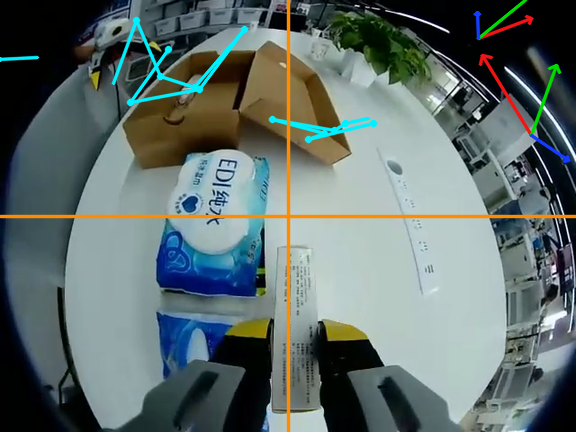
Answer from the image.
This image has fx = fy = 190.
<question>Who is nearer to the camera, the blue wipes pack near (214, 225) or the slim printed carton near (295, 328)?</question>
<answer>slim printed carton</answer>
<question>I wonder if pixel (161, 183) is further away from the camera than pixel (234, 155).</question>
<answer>yep</answer>
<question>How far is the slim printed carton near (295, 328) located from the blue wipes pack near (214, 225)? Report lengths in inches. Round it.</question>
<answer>4</answer>
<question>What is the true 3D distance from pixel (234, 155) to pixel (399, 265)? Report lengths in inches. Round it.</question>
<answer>10</answer>
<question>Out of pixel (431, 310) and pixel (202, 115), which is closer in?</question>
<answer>pixel (202, 115)</answer>
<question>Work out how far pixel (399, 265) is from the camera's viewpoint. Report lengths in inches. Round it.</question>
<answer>10</answer>
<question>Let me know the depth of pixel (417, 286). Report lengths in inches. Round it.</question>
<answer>10</answer>
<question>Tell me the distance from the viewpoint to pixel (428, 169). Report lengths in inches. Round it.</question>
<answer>16</answer>
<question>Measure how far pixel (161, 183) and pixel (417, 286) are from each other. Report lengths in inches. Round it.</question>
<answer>16</answer>
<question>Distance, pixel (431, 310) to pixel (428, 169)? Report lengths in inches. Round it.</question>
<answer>14</answer>
